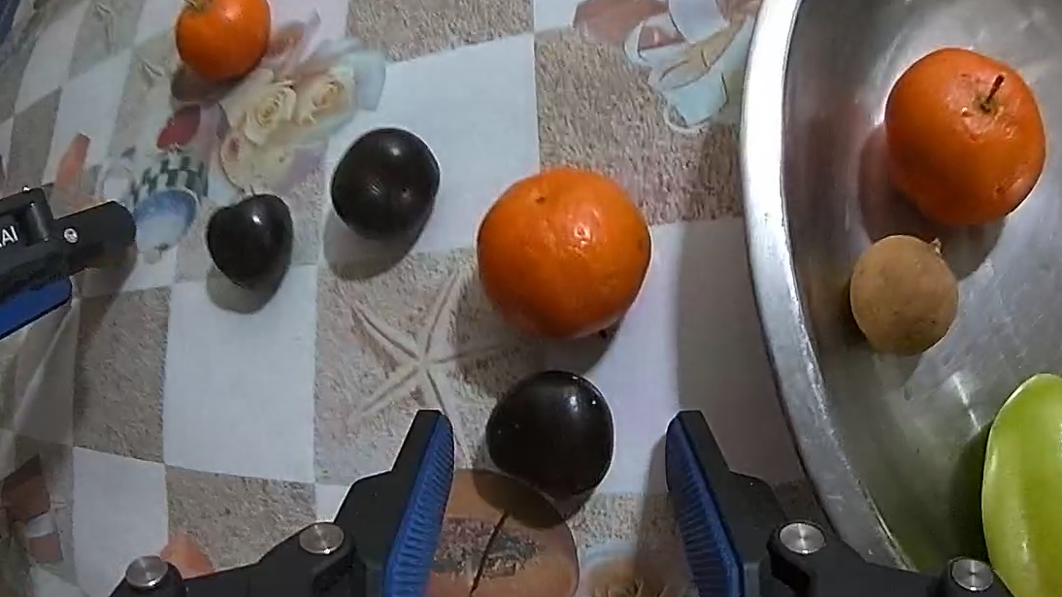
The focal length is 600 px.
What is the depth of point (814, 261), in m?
0.109
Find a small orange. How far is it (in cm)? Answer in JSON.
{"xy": [564, 248], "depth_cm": 11.3}
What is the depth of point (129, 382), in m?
0.174
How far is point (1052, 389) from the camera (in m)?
0.088
